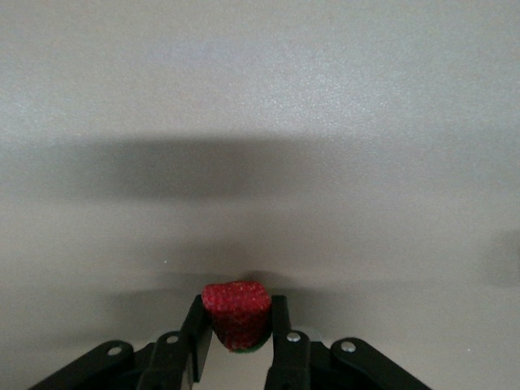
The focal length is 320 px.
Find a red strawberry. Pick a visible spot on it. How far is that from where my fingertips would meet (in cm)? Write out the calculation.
Where the fingertips would meet: pixel (241, 310), depth ≈ 16.4 cm
Red strawberry: pixel (237, 305), depth ≈ 14.5 cm
Ahead = object depth - fingertip depth = 14.5 - 16.4 = -1.9 cm
Right of the fingertips ≈ 0.0 cm
Down from the fingertips ≈ -1.0 cm
Distance = sqrt(ahead^2 + right^2 + down^2) = sqrt((-1.9)^2 + 0.0^2 + (-1.0)^2) = 2.1 cm
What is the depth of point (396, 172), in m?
0.148
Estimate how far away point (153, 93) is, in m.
0.141
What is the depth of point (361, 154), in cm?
14.6
